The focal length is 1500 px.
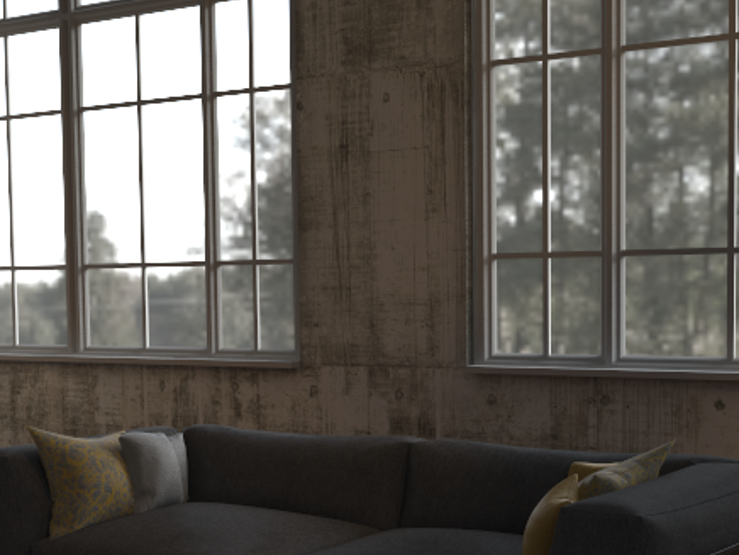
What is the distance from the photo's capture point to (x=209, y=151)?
9346mm

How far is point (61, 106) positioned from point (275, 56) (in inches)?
69.8

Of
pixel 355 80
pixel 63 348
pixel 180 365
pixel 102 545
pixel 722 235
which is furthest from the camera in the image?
pixel 63 348

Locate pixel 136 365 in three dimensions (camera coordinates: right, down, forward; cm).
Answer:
(-151, 57, 966)

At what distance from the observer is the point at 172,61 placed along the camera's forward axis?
9.54 meters

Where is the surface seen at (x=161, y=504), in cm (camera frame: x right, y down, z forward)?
(-81, 88, 577)

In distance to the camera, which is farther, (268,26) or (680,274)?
(268,26)

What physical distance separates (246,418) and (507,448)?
12.7ft

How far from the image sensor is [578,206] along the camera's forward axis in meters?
8.00

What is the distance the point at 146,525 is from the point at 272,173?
156 inches

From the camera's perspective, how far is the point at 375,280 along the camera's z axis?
862 cm

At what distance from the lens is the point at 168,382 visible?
31.2ft

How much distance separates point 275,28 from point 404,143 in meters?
1.20

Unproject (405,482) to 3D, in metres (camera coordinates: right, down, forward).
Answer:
(0.14, 0.78, 5.69)

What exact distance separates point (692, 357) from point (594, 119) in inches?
52.5

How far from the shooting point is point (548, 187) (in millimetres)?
8088

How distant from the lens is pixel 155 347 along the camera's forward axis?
9657mm

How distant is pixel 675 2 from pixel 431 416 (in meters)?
2.54

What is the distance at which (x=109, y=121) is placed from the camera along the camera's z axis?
985 centimetres

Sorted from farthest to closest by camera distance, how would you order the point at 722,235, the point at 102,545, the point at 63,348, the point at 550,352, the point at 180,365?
the point at 63,348 > the point at 180,365 > the point at 550,352 > the point at 722,235 > the point at 102,545

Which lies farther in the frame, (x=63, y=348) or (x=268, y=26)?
(x=63, y=348)

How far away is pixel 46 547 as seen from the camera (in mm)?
5470

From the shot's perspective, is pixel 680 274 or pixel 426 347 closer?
pixel 680 274
